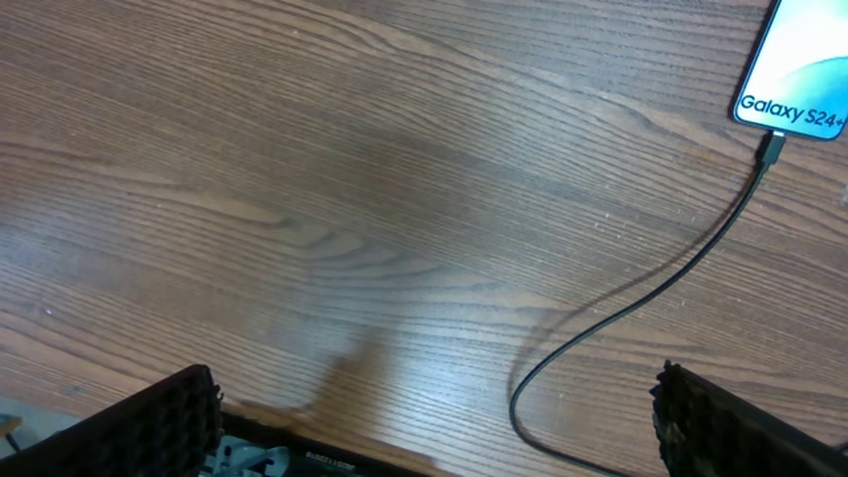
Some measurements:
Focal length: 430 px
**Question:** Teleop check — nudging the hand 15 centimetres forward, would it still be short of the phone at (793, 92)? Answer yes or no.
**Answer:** Yes.

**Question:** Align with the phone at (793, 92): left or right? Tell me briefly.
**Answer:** Horizontally, the phone at (793, 92) is offset from the gripper to the right.

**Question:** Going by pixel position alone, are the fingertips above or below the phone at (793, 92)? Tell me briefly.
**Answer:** The fingertips appear below the phone at (793, 92) in the picture.

